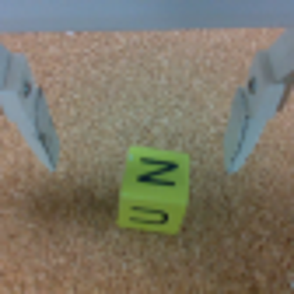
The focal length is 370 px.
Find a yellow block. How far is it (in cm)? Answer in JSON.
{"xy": [152, 190], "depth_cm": 18.7}
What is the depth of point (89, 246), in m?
0.20
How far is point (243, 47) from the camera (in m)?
0.33
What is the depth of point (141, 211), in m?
0.19
